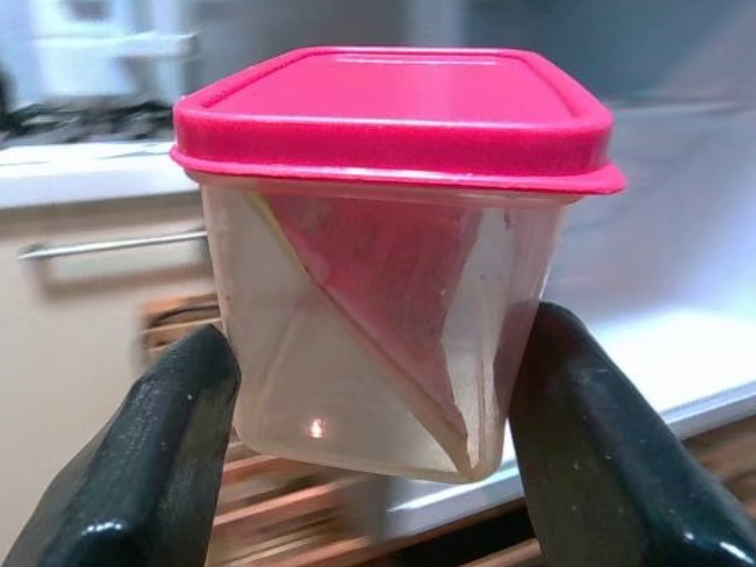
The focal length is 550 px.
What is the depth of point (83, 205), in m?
0.603
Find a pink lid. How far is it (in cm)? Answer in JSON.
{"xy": [283, 120], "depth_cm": 7.0}
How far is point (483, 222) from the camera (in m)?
0.075
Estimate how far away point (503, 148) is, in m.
0.065
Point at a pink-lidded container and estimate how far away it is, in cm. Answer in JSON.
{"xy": [389, 188], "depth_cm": 7.1}
